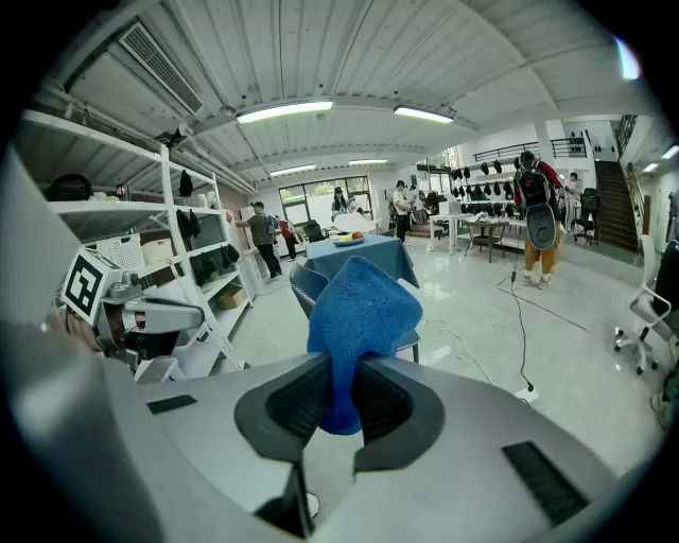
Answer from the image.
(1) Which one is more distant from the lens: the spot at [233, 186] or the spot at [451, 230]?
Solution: The spot at [233, 186].
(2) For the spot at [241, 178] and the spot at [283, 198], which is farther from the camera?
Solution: The spot at [283, 198].
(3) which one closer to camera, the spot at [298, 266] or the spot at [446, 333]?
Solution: The spot at [298, 266].
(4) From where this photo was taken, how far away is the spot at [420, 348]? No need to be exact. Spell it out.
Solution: Three feet.
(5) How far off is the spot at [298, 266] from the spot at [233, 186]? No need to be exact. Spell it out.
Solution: Fourteen feet.
